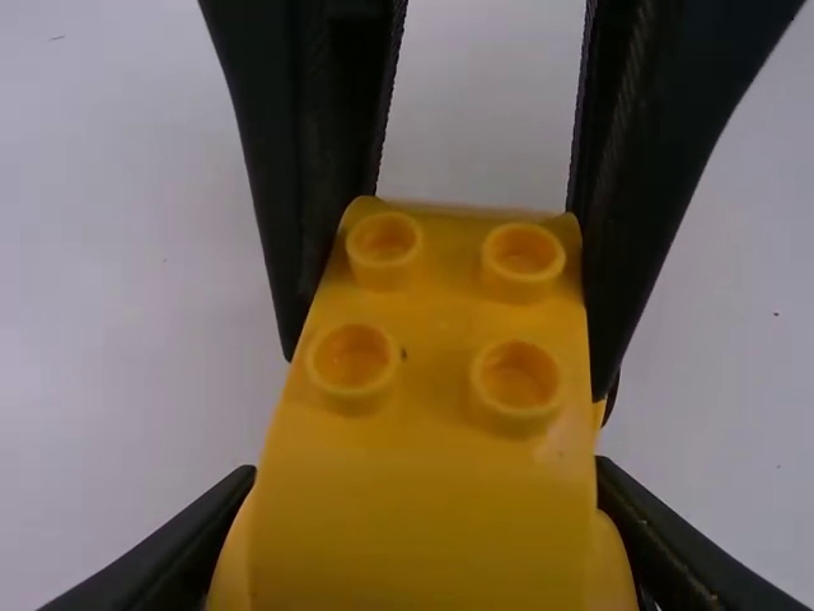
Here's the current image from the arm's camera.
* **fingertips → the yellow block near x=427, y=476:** 4.6cm
